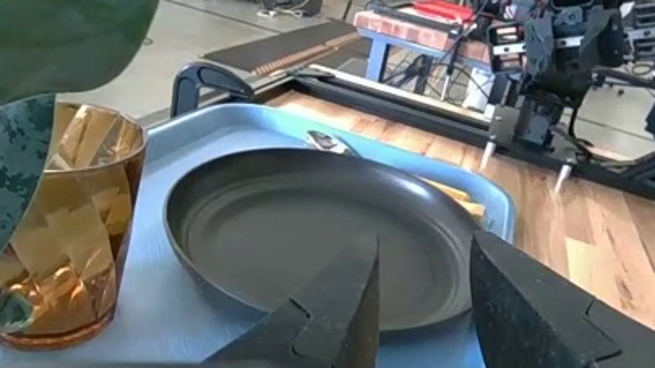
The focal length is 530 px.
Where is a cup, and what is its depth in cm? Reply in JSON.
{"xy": [60, 260], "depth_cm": 25.5}
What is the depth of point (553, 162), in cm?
72.6
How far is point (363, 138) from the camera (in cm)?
61.4
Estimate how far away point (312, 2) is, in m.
5.553
